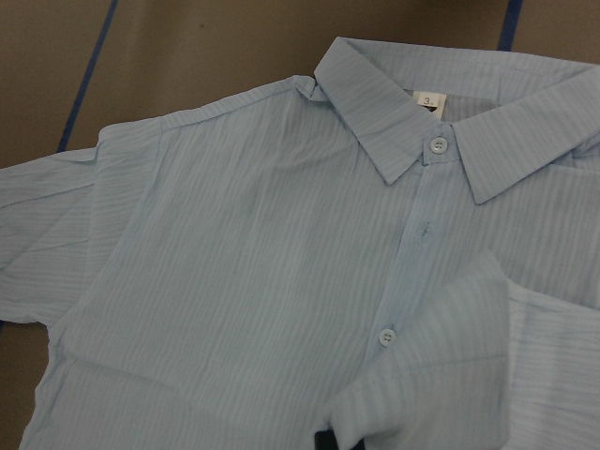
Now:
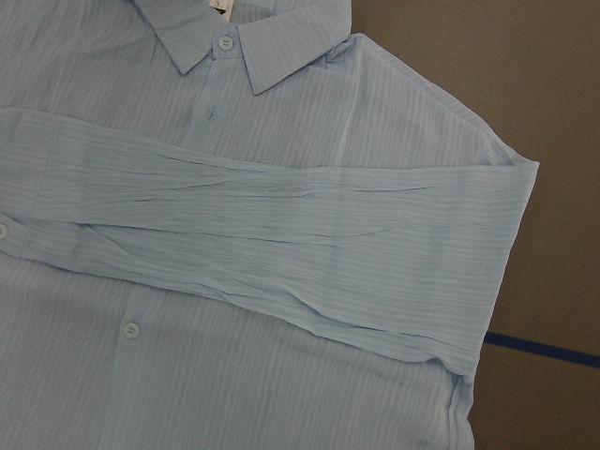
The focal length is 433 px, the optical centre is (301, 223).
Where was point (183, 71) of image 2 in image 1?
[389, 181]
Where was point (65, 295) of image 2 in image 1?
[266, 436]
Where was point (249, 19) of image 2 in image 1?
[467, 113]
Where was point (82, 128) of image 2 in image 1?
[285, 248]
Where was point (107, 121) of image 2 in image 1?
[309, 240]
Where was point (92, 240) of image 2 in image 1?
[294, 374]
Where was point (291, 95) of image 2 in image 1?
[526, 202]
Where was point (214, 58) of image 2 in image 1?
[425, 164]
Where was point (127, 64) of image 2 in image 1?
[329, 176]
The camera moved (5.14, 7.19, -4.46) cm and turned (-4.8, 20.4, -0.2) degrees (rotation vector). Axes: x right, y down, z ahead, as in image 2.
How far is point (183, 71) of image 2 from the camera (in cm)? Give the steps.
Match in image 1: (389, 181)
Lens distortion: small
With the camera's turn undone = (389, 181) rotated by (4.8, -20.4, 0.2) degrees = (233, 144)
Parallax in y = 144 - 71 = 73 px
Pixels from centre = 144 - 223 = -79 px
Depth = (focal length · move down - pixels from centre · move ahead) / parallax = (433 · 7.19 - (-79) · (-4.46)) / 73 = (3113.27 - 352.34) / 73 = 2760.93 / 73 = 37.8 cm
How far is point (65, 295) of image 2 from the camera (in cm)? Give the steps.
Match in image 1: (266, 436)
Lens distortion: small
With the camera's turn undone = (266, 436) rotated by (4.8, -20.4, 0.2) degrees = (103, 410)
Parallax in y = 410 - 295 = 115 px
Pixels from centre = 410 - 223 = 187 px
Depth = (focal length · move down - pixels from centre · move ahead) / parallax = (433 · 7.19 - 187 · (-4.46)) / 115 = (3113.27 - (-834.02)) / 115 = 3947.29 / 115 = 34.3 cm
